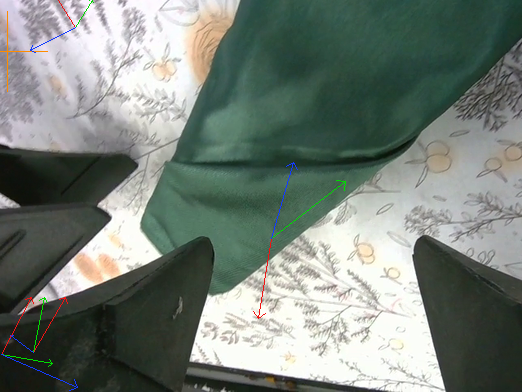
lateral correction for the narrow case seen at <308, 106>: 0.2 cm left
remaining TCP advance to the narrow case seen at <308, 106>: 4.7 cm
